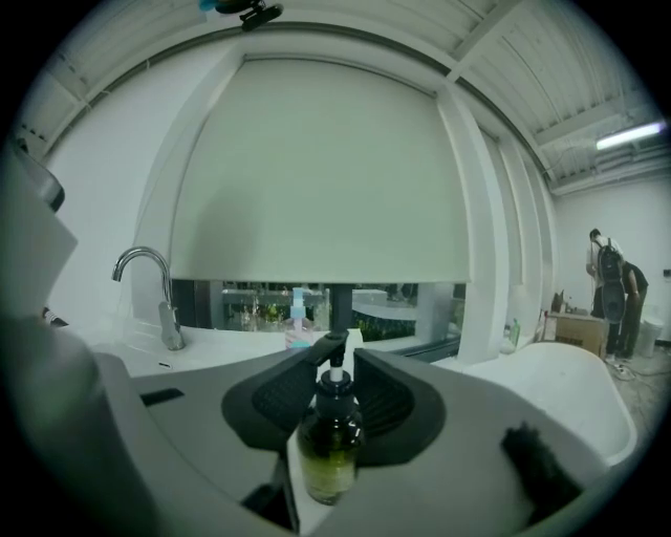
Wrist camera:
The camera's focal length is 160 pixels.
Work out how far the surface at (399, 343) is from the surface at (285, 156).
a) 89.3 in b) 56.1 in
b)
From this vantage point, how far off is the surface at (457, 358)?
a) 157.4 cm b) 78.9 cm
b)
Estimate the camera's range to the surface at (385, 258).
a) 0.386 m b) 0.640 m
b)
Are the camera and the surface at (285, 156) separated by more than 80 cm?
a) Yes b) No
b)
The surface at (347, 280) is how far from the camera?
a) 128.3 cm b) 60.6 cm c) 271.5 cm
b)
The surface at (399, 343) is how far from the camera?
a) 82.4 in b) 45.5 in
b)
